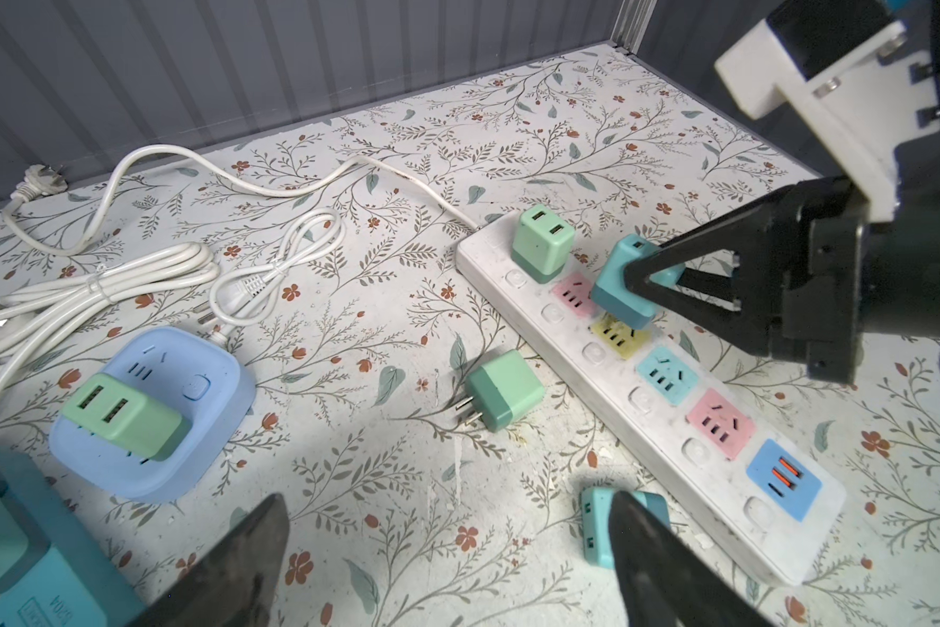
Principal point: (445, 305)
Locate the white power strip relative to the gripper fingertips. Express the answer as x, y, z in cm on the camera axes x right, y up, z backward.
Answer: (17.1, -5.0, -12.8)
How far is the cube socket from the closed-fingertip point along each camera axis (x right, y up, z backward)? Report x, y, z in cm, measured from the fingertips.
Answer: (-15.6, -2.6, -14.4)
